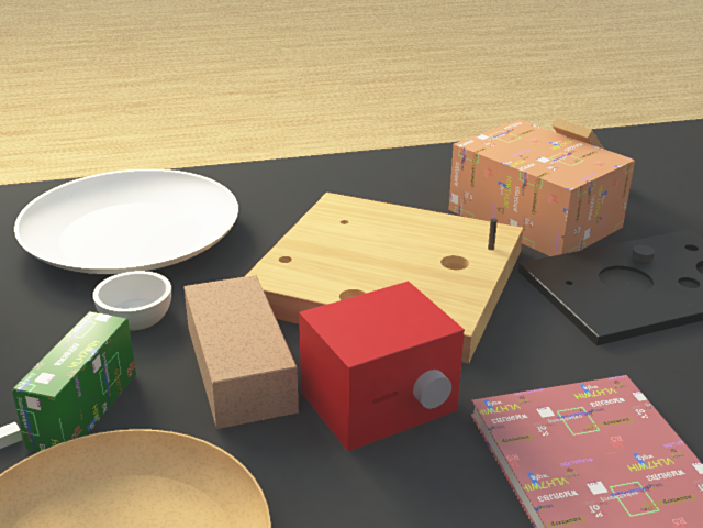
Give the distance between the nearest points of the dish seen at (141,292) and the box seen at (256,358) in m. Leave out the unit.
0.019
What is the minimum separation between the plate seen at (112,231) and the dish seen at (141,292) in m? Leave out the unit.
0.006
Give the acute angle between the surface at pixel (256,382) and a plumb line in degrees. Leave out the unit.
0
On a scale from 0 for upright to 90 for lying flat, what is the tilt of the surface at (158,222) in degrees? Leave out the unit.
90
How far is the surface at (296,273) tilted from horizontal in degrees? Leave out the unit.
0
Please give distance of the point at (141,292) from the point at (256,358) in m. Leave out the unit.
0.176
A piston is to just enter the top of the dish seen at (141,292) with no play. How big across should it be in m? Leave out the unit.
0.053
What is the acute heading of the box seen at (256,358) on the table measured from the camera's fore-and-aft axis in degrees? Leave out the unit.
18
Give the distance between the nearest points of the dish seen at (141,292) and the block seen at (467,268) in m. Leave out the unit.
0.052
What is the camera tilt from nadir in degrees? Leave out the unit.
60
